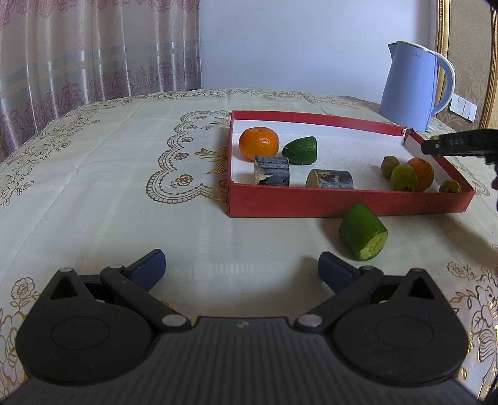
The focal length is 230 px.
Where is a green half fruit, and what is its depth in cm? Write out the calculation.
Location: (301, 150)
Edges: (282, 155), (317, 149)
Apparent span = √((317 - 282)² + (155 - 149)²) = 36 px
True span ≈ 3.9 cm
Distance from the camera = focal length × true span / apparent span = 230 × 3.9 / 36 = 24.9 cm
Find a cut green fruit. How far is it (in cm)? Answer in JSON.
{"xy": [363, 232], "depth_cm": 14.6}
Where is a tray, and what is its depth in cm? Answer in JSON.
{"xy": [342, 204], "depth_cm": 17.7}
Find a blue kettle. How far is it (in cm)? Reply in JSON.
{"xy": [415, 86], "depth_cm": 40.5}
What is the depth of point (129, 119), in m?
0.389
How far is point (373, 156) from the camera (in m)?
0.292
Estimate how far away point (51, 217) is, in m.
0.174
